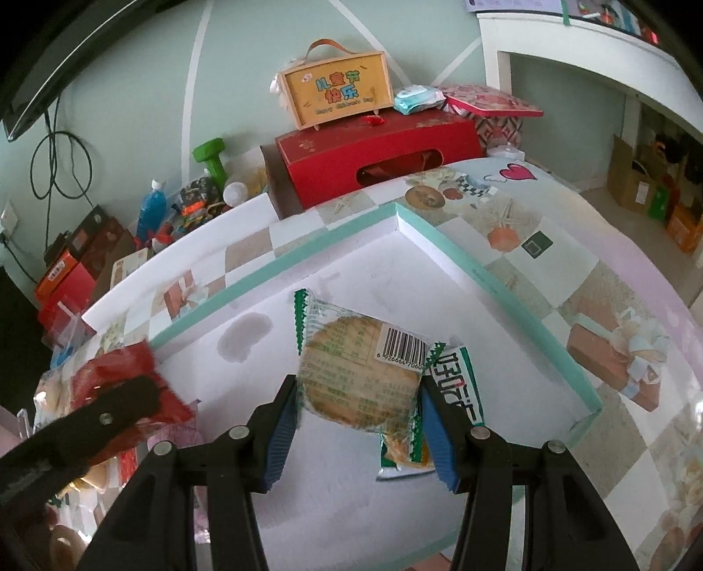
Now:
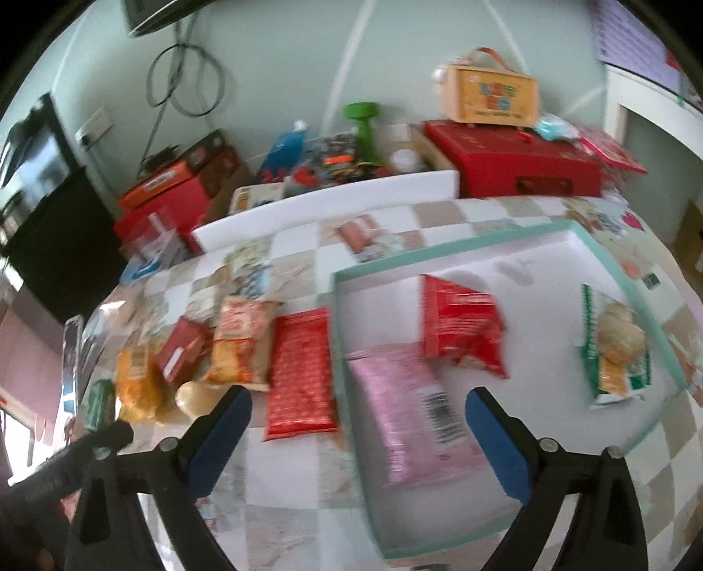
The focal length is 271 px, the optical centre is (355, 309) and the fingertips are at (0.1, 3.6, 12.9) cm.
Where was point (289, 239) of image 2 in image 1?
[136, 312]
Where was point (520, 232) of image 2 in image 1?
[322, 240]
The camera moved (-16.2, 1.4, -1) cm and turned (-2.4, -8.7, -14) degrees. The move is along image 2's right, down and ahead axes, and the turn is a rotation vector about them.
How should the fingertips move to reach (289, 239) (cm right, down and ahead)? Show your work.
Same point in image 1: (136, 312)
Lens distortion: too large to triangulate
Depth ≈ 33.1 cm
Right of the camera ≈ -8.5 cm
Down from the camera ≈ -9.1 cm
Offset = (right, down, depth) − fingertips = (-8.5, -9.1, 33.1) − (0.1, 3.6, 12.9) = (-8.6, -12.7, 20.2) cm
Would closing now pinch that exact spot? no
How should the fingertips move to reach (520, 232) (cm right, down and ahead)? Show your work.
Same point in image 1: (322, 240)
Lens distortion: too large to triangulate
Depth ≈ 23.8 cm
Right of the camera ≈ 17.4 cm
Down from the camera ≈ -8.1 cm
Offset = (right, down, depth) − fingertips = (17.4, -8.1, 23.8) − (0.1, 3.6, 12.9) = (17.3, -11.7, 10.9) cm
Would closing now pinch that exact spot? no
